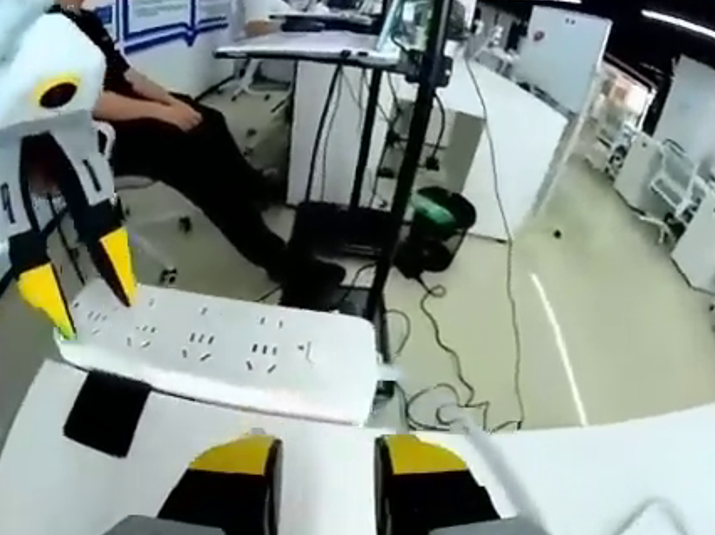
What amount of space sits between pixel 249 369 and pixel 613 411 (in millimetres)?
1532

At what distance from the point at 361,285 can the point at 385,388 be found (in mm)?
475

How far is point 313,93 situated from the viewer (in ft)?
4.368

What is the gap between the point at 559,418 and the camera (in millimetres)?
1041

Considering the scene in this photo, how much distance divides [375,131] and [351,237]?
0.474 m

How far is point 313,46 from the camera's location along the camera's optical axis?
18.25 inches

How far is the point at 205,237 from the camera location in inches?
57.47

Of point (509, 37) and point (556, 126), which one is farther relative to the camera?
point (509, 37)

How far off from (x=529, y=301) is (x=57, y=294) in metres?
1.652

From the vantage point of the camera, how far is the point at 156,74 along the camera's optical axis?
6.748ft

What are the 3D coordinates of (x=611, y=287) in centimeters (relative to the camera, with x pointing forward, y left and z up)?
(173.1, -154.2, -10.4)

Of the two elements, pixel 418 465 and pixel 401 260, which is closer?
pixel 418 465

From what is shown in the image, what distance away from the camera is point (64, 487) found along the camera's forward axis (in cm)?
11.9

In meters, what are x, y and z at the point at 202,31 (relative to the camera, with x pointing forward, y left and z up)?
(2.505, 1.374, 2.222)

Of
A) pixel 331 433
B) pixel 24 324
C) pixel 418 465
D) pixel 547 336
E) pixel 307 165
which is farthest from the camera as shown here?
pixel 307 165

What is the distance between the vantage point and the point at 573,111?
1.489m

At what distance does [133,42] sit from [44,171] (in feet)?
7.765

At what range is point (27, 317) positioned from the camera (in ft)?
3.043

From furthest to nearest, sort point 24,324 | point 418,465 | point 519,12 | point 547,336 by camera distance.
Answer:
point 519,12 > point 547,336 > point 24,324 > point 418,465

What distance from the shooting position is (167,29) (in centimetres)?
193.6

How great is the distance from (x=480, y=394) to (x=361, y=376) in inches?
40.46

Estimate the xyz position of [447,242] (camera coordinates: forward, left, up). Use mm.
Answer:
(1466, -381, 107)

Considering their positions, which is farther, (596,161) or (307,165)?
(596,161)
